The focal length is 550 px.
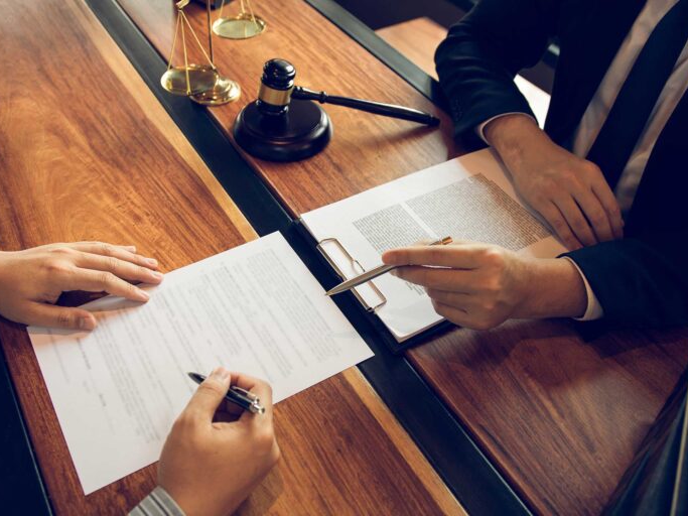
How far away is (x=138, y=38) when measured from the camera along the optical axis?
123cm

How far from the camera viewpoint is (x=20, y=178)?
89 cm

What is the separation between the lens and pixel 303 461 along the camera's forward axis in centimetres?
62

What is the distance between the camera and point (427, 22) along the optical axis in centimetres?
298

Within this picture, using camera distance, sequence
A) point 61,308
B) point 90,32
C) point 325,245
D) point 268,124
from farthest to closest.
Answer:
point 90,32 > point 268,124 > point 325,245 > point 61,308

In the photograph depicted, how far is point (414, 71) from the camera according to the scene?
1.26 metres

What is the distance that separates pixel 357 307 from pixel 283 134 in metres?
0.38

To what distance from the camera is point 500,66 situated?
1.17 metres

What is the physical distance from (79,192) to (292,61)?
57 cm

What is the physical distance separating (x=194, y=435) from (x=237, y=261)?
0.98 feet

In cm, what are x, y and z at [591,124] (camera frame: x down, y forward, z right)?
(-26, 108, 49)

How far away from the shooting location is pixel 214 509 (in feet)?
1.84

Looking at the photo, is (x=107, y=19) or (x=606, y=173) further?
(x=107, y=19)

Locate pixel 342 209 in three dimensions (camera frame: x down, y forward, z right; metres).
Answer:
(-0.08, 0.90, 0.00)

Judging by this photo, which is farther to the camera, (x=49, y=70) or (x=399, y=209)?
(x=49, y=70)

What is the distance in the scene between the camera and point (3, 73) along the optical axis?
1.09 metres

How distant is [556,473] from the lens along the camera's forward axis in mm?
648

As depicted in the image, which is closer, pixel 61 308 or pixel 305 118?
pixel 61 308

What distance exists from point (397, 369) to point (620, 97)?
0.66 metres

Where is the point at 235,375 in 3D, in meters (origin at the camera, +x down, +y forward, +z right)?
(0.14, 0.63, -0.13)

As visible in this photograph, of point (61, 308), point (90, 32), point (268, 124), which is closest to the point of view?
point (61, 308)

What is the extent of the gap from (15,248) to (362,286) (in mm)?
502

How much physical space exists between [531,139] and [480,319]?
43cm
